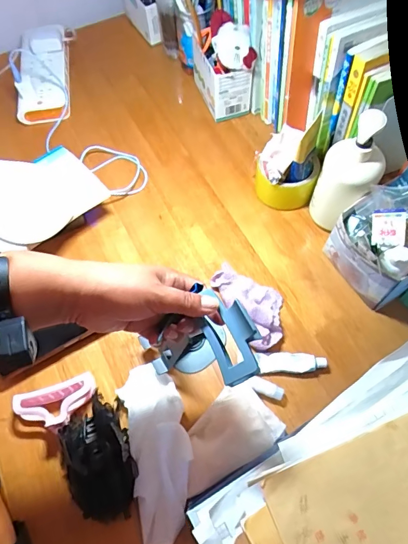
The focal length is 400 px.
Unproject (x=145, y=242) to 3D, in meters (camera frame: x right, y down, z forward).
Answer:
(-0.086, -0.044, 0.585)

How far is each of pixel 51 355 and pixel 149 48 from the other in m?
0.60

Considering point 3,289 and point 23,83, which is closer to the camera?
point 3,289

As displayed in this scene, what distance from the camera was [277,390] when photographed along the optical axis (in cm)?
48.2

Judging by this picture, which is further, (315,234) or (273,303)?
(315,234)

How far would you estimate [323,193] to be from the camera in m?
0.53

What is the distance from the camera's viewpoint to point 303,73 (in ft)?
1.73

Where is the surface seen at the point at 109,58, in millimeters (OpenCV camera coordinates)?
(-177, -399, 741)

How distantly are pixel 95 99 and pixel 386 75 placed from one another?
489 mm

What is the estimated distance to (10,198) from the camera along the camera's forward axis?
57.9 cm

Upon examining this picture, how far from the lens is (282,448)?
1.258ft

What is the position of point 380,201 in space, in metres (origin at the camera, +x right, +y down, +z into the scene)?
(0.212, -0.085, 0.474)

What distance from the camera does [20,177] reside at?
0.58m

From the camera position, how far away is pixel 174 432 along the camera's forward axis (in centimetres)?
43.5

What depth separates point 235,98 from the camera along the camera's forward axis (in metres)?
0.65

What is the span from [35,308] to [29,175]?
1.133 ft

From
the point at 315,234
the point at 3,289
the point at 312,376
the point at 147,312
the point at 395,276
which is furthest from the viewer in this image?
the point at 315,234

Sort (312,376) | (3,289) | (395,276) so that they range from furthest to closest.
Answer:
(312,376)
(395,276)
(3,289)

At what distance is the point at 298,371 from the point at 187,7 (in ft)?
1.87

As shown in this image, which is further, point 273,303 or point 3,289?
point 273,303

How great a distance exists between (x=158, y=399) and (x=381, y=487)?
9.65 inches

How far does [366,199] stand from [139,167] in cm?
35.3

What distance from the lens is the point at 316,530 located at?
1.098 feet
